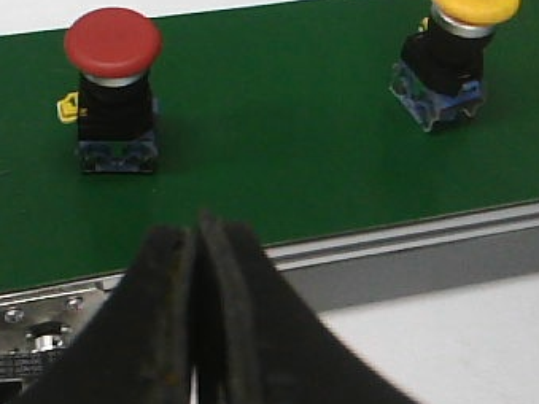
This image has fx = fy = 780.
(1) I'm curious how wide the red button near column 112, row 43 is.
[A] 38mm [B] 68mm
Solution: A
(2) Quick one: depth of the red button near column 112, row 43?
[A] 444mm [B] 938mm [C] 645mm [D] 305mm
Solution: D
